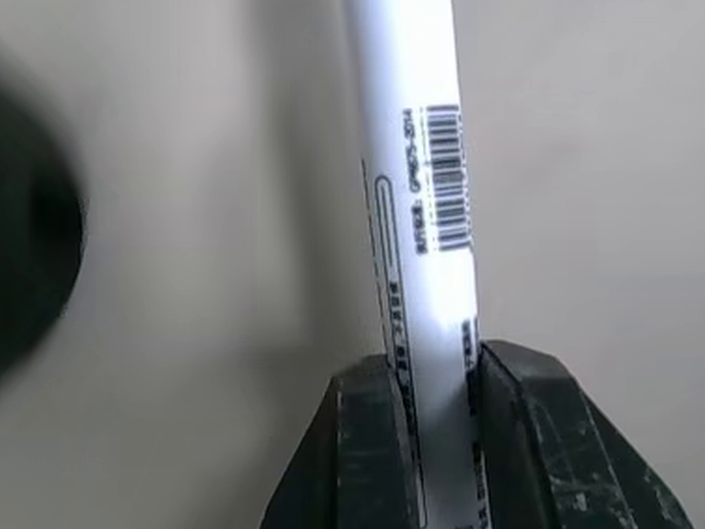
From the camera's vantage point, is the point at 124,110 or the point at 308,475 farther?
the point at 124,110

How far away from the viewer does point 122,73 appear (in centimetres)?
12.0

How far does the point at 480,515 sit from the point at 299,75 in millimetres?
72

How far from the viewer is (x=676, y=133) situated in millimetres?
115

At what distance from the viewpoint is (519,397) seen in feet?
0.27

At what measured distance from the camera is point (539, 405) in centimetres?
7.9

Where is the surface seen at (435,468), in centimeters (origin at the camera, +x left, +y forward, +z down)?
(-1.1, 9.7, 2.7)

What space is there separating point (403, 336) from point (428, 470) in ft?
0.06

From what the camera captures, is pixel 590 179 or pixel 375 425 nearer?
pixel 375 425

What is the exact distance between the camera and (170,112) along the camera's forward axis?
11.9cm

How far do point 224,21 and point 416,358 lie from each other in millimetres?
64

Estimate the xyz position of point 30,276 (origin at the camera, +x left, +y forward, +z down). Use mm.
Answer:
(48, 110, 2)

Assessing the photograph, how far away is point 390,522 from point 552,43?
8.1 cm

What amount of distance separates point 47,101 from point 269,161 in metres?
0.04

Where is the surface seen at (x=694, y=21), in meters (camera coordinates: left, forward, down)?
(-0.054, 0.115, -0.038)

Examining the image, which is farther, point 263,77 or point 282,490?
point 263,77

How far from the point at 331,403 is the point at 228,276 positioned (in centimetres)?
4.1

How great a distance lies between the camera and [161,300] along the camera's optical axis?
11.9 cm

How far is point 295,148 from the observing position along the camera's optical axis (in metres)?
0.12

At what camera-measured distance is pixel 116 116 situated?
4.72 inches

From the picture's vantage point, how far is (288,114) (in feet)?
0.39
